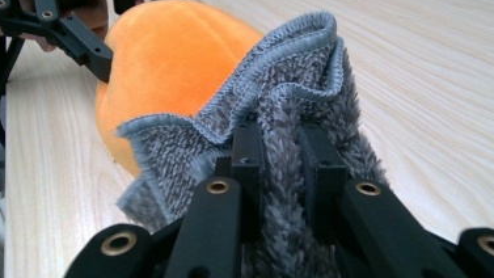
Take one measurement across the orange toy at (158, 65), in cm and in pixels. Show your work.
Real size ≈ 9.3 cm
Endpoints: (100, 131), (210, 7)
Apparent size = √((210 − 100)² + (131 − 7)²) = 166 px
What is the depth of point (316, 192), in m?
0.072
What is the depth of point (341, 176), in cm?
7.1
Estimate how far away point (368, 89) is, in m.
0.250
